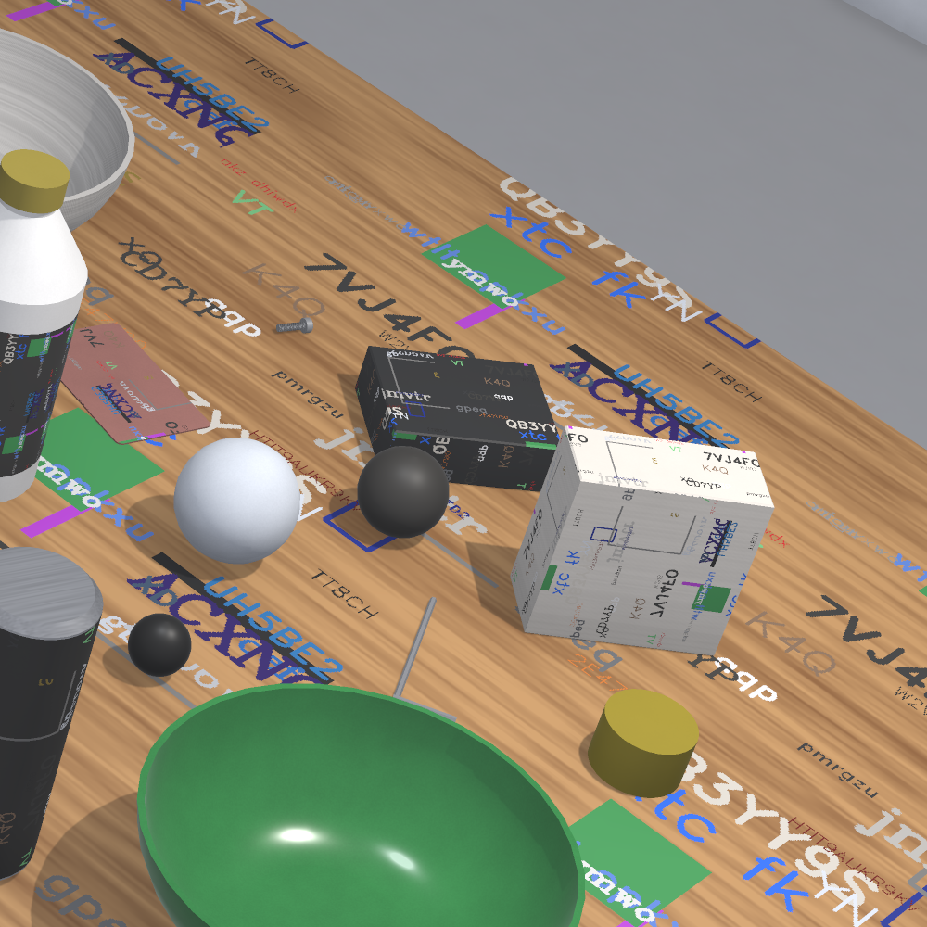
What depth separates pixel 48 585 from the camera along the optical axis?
4.517 feet

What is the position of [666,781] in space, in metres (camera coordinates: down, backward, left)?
(0.139, -1.592, -0.089)

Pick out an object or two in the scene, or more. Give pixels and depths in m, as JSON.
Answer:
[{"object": "cylinder", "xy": [642, 742], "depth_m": 1.582}, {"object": "card", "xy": [125, 387], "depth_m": 1.732}]

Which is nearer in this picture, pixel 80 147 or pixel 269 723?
pixel 269 723

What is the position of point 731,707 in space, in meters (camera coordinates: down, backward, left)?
(0.111, -1.664, -0.122)

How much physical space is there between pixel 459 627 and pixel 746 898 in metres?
0.19

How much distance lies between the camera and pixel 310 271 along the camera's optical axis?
73.35 inches

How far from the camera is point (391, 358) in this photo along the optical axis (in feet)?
5.80

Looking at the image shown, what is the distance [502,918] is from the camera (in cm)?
147.4

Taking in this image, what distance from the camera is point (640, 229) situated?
12.646 feet

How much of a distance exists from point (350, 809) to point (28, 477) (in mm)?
242

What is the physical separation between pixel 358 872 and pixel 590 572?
21.9 centimetres

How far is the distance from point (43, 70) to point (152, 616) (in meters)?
0.41

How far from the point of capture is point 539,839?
1.48 m

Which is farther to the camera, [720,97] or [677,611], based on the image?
[720,97]

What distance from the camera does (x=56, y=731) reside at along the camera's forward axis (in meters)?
1.40

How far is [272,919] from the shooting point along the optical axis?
1.46m

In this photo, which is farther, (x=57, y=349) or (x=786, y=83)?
(x=786, y=83)
